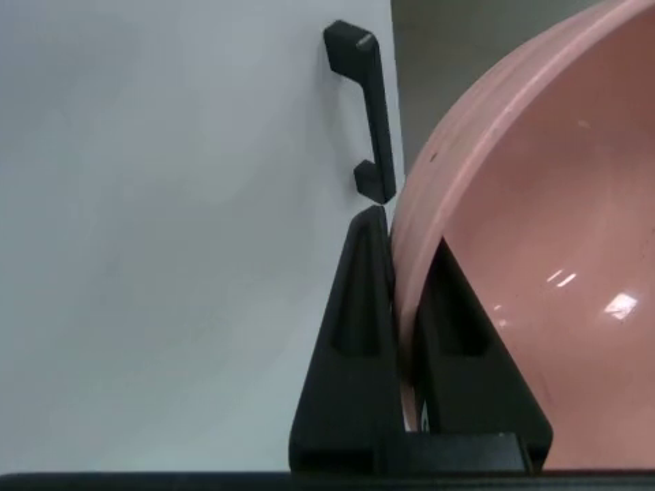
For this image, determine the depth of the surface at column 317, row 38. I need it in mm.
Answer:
162 mm
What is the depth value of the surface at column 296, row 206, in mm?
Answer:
202 mm
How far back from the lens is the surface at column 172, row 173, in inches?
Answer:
5.8 in
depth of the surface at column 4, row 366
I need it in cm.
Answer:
13.7 cm
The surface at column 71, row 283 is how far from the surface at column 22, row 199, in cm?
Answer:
3.1 cm
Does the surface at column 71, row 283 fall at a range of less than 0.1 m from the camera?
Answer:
no
